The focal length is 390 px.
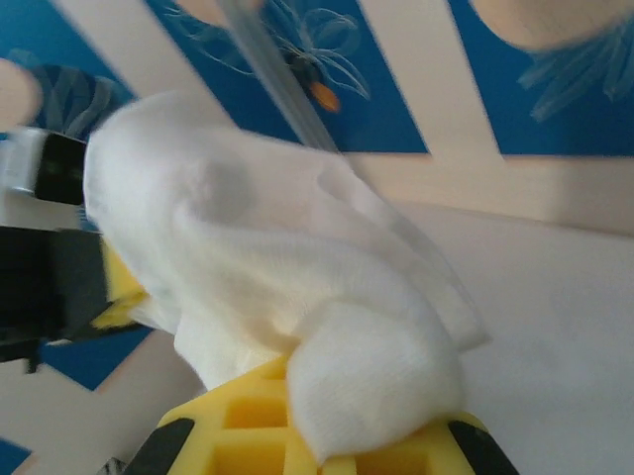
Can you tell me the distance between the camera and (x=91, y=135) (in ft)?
2.003

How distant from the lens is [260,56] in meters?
0.719

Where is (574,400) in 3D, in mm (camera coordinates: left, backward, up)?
(-269, -400, -169)

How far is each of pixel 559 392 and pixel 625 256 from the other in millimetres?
198

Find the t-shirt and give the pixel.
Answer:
(259, 248)

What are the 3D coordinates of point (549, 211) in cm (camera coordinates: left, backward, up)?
(-33.6, -55.5, 3.8)

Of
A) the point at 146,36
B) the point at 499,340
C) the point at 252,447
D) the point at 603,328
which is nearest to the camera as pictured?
the point at 252,447

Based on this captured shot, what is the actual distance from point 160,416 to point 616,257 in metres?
0.799

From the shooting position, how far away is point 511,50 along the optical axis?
42.3cm

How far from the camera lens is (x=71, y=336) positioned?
210mm

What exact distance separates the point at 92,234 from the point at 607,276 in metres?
0.547

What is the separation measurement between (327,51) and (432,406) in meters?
0.659

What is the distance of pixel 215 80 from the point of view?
2.298 ft

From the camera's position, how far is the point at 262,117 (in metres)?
0.766

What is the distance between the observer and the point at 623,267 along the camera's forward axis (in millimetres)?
468

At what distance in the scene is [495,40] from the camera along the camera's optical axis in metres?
0.427

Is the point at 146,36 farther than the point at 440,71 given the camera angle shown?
Yes

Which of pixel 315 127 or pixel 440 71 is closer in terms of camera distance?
pixel 440 71
